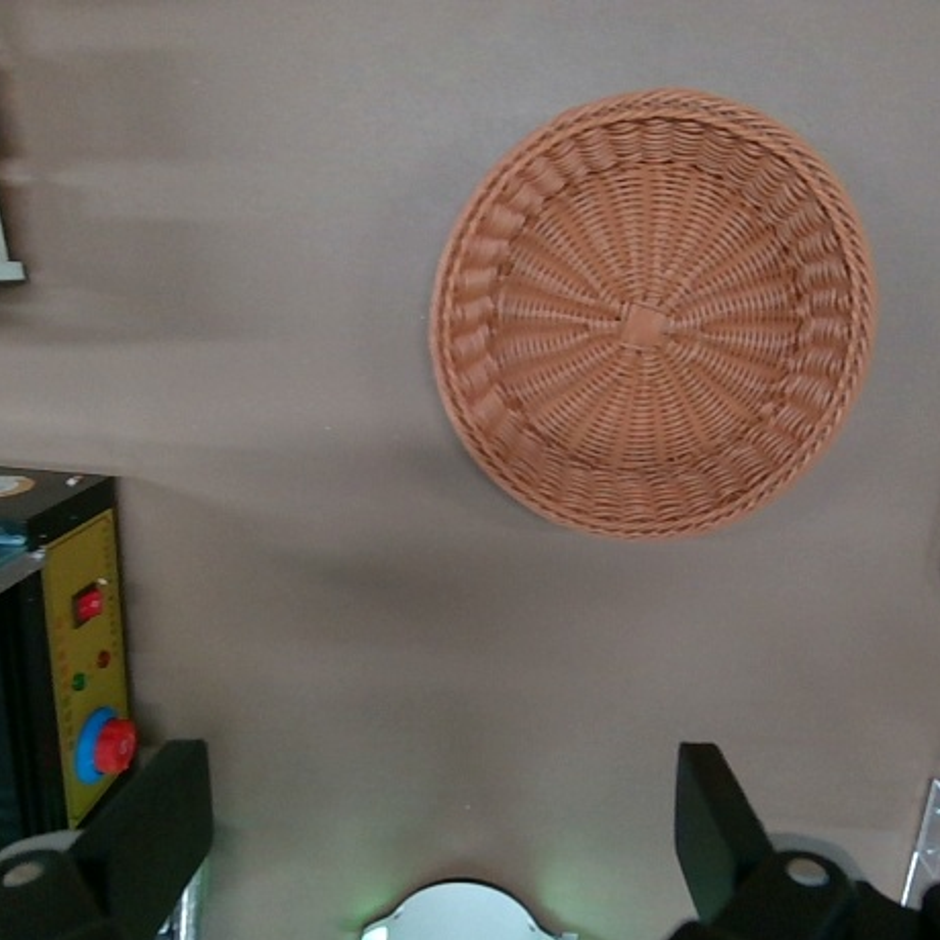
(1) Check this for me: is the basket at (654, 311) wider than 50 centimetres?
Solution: no
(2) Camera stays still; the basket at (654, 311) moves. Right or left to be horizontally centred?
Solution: left
